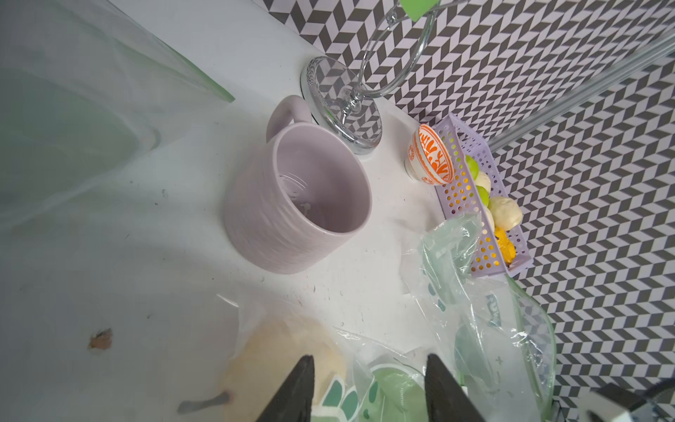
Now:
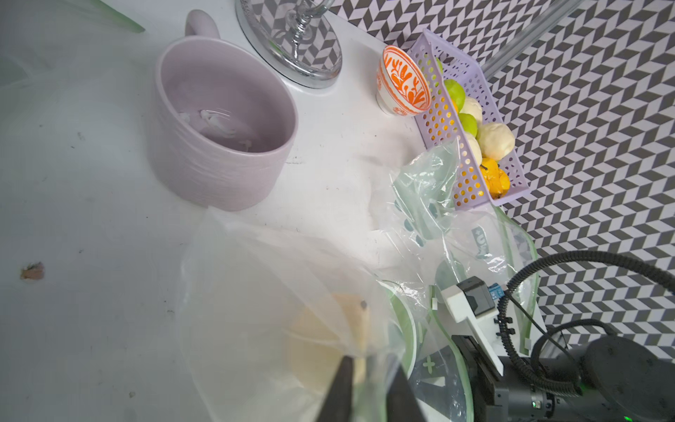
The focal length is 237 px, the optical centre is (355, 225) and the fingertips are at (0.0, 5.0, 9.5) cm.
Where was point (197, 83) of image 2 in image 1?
[286, 156]
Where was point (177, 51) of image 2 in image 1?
[288, 134]
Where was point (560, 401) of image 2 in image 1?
out of view
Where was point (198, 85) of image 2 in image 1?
[287, 157]
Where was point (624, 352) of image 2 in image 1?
out of view
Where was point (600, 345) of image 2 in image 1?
out of view
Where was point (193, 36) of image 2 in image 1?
[300, 122]
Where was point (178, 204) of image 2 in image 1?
[241, 265]
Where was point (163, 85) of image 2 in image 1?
[277, 165]
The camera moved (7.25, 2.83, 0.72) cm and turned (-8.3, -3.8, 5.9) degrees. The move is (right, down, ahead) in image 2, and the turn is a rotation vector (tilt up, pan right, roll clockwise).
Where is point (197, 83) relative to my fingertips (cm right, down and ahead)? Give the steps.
Match in image 1: (286, 156)
Lens distortion: small
Corrected for the turn = (286, 156) rotated by (8.3, 3.8, -5.9) degrees = (291, 126)
Shift in x = 291 - 197 = 94 px
Pixels from centre = 291 - 355 = -64 px
Depth = (focal length * move right - pixels from centre * move ahead) / shift = (237 * 7.25 - (-64) * 0.72) / 94 = (1718.25 - (-46.08)) / 94 = 1764.33 / 94 = 18.8 cm
Right of the camera: about -12.7 cm
Down from the camera: about -10.6 cm
Offset = (right, down, depth) - fingertips = (-12.7, -10.6, 18.8) - (0.0, 5.0, 9.5) = (-12.7, -15.6, 9.3) cm
Is that point where the fingertips would close? no
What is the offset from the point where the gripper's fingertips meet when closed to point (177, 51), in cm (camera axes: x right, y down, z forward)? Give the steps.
Match in image 1: (288, 134)
Lens distortion: small
Corrected for the turn = (288, 134) rotated by (8.3, 3.8, -5.9) degrees = (290, 101)
Shift in x = 290 - 177 = 113 px
Pixels from centre = 290 - 355 = -65 px
Depth = (focal length * move right - pixels from centre * move ahead) / shift = (237 * 7.25 - (-65) * 0.72) / 113 = (1718.25 - (-46.8)) / 113 = 1765.05 / 113 = 15.6 cm
Right of the camera: about -11.8 cm
Down from the camera: about -10.7 cm
Offset = (right, down, depth) - fingertips = (-11.8, -10.7, 15.6) - (0.0, 5.0, 9.5) = (-11.8, -15.7, 6.1) cm
Is that point where the fingertips would close? no
